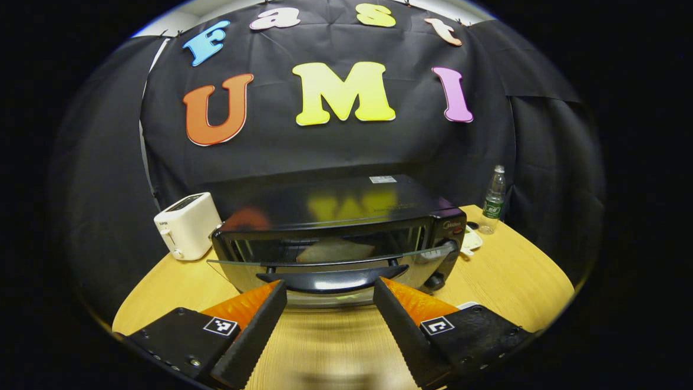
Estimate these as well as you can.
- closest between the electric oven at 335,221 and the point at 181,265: The electric oven at 335,221
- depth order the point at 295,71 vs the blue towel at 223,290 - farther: No blue towel in this image
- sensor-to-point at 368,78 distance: 533 mm
